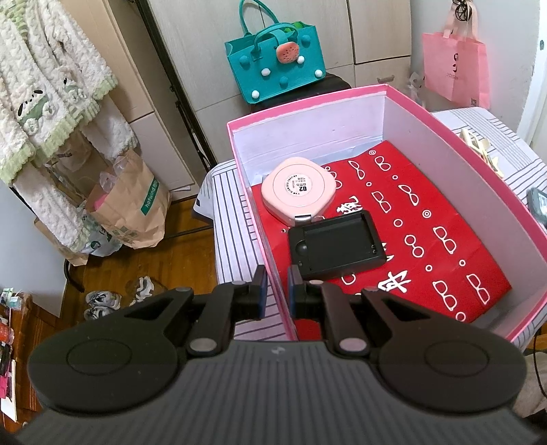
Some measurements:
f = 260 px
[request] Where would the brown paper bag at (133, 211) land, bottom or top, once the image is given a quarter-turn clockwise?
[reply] top
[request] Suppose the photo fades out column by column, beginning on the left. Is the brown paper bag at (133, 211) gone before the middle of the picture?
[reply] yes
